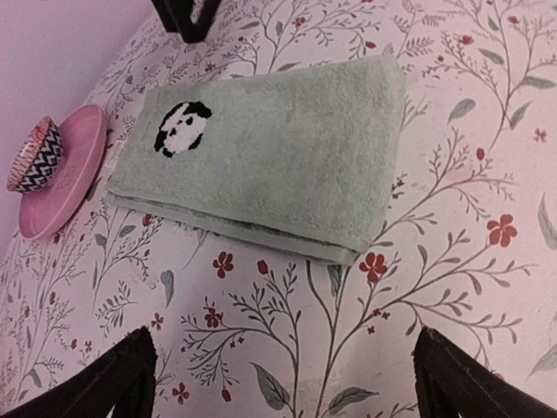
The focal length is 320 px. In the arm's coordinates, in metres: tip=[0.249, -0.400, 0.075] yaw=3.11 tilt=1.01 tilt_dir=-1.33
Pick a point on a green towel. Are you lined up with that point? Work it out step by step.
Green towel: at (278, 160)
Where the gripper would land if lowered vertically: (336, 349)
Error right in the picture: about -0.027 m
Error up in the picture: about 0.113 m
Picture right, in the arm's axes = (cos(yaw), sin(yaw)) = (cos(3.11), sin(3.11)) = (-1.000, 0.032)
Picture up, in the arm's axes = (-sin(yaw), cos(yaw)) = (-0.032, -1.000)
Move = error right * picture right + error up * picture up = -0.027 * (-1.000, 0.032) + 0.113 * (-0.032, -1.000) = (0.023, -0.114) m
Goal = tip + move = (0.249, -0.400) + (0.023, -0.114) = (0.272, -0.514) m
Length of the move = sqrt(0.023^2 + (-0.114)^2) = 0.116 m
Lined up (within 0.02 m)? 0.116 >= 0.02, so no
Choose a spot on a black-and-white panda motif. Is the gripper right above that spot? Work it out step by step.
Black-and-white panda motif: at (182, 125)
Where the gripper would land if lowered vertically: (336, 349)
Error right in the picture: about -0.112 m
Error up in the picture: about 0.171 m
Picture right, in the arm's axes = (cos(yaw), sin(yaw)) = (cos(3.11), sin(3.11)) = (-1.000, 0.032)
Picture up, in the arm's axes = (-sin(yaw), cos(yaw)) = (-0.032, -1.000)
Move = error right * picture right + error up * picture up = -0.112 * (-1.000, 0.032) + 0.171 * (-0.032, -1.000) = (0.107, -0.175) m
Goal = tip + move = (0.249, -0.400) + (0.107, -0.175) = (0.356, -0.575) m
Length of the move = sqrt(0.107^2 + (-0.175)^2) = 0.205 m
Lined up (within 0.02 m)? 0.205 >= 0.02, so no
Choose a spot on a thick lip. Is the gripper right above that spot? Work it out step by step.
Thick lip: at (12, 185)
Where the gripper would land if lowered vertically: (336, 349)
Error right in the picture: about -0.408 m
Error up in the picture: about 0.162 m
Picture right, in the arm's axes = (cos(yaw), sin(yaw)) = (cos(3.11), sin(3.11)) = (-1.000, 0.032)
Picture up, in the arm's axes = (-sin(yaw), cos(yaw)) = (-0.032, -1.000)
Move = error right * picture right + error up * picture up = -0.408 * (-1.000, 0.032) + 0.162 * (-0.032, -1.000) = (0.403, -0.175) m
Goal = tip + move = (0.249, -0.400) + (0.403, -0.175) = (0.652, -0.575) m
Length of the move = sqrt(0.403^2 + (-0.175)^2) = 0.439 m
Lined up (within 0.02 m)? 0.439 >= 0.02, so no
